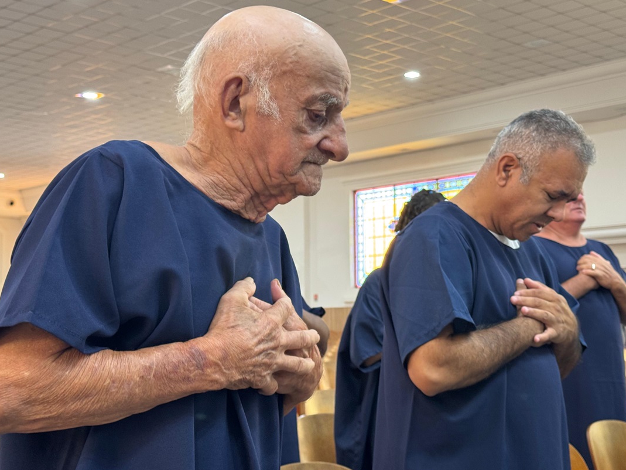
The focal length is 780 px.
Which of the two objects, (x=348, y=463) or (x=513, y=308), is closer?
(x=513, y=308)

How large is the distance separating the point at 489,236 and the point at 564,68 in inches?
283

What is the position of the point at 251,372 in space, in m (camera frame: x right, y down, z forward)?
(-0.10, 0.22, 1.27)

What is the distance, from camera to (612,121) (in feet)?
30.2

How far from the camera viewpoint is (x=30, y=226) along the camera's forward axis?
1204 millimetres

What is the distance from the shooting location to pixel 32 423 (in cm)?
111

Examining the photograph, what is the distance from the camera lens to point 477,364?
6.63 ft

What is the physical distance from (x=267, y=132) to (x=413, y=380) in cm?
98

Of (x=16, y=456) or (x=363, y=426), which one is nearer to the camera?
(x=16, y=456)

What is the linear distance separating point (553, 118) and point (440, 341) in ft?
2.70

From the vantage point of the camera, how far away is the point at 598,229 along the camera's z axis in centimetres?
918

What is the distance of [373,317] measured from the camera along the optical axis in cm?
365

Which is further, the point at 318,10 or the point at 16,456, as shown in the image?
the point at 318,10

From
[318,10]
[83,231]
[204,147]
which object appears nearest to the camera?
[83,231]

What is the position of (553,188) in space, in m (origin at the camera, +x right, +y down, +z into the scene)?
(0.71, -0.14, 2.33)

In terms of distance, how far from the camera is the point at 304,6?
699 cm

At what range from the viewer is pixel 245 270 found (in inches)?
55.6

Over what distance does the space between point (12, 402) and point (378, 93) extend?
8989 mm

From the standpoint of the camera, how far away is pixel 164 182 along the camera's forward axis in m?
1.30

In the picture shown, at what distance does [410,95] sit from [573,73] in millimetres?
1991

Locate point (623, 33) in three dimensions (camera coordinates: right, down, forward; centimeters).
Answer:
(309, -200, 779)

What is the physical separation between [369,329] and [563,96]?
643cm

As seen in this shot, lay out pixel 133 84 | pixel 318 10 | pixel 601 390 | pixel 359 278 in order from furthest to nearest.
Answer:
pixel 359 278
pixel 133 84
pixel 318 10
pixel 601 390
